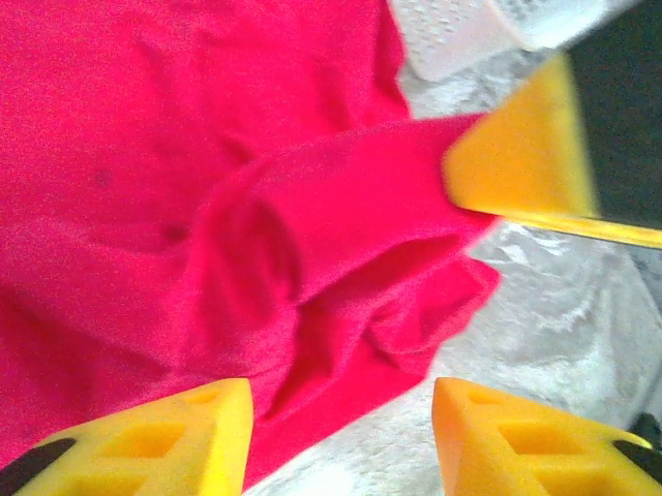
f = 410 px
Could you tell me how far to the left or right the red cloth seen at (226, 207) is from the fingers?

Left by 38 mm.

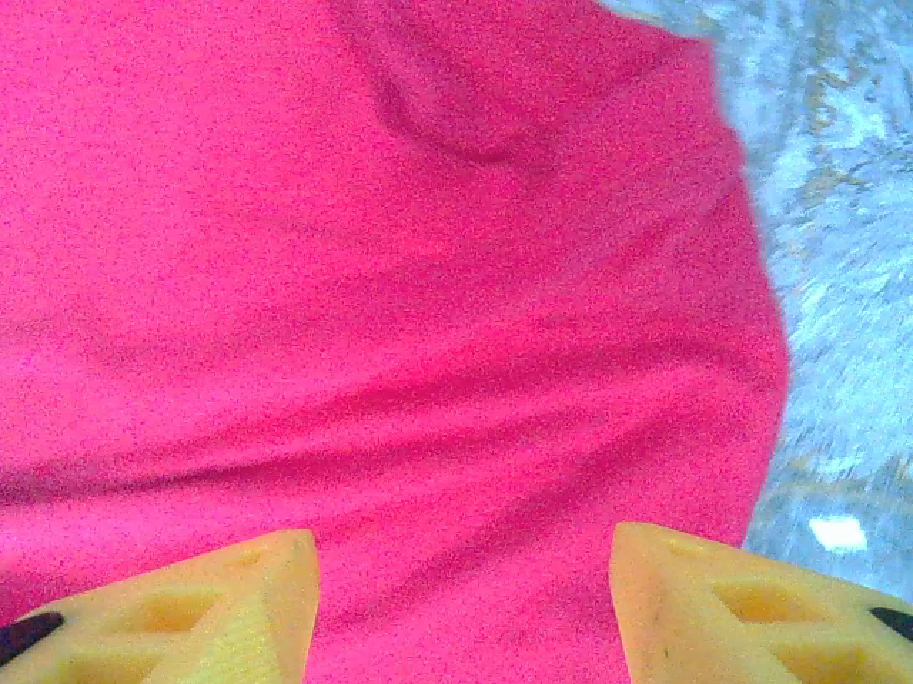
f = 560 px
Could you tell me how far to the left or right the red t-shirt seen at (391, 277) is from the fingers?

Left by 19 mm.

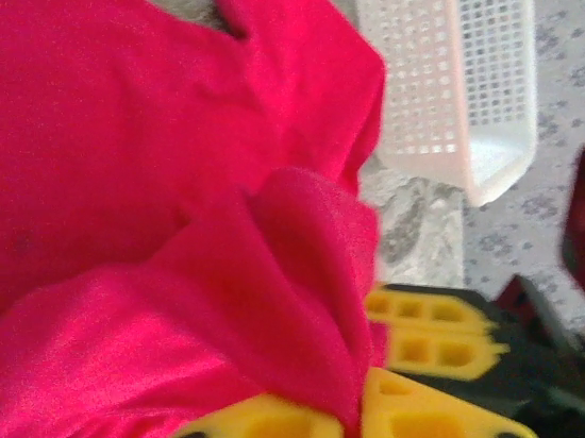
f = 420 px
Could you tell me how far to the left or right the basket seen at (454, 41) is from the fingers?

Right by 73 mm.

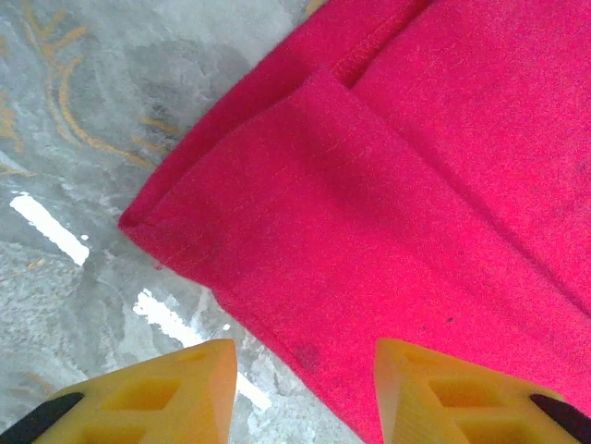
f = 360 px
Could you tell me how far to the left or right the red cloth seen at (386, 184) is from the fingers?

Right by 27 mm.

